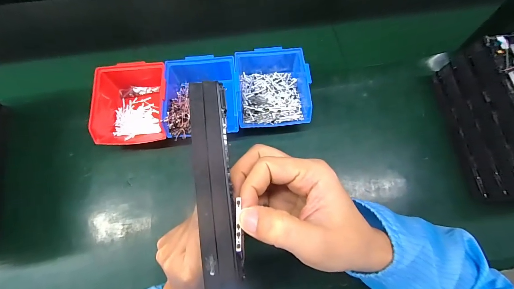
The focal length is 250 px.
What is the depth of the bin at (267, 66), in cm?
45.7
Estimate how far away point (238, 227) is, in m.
0.177
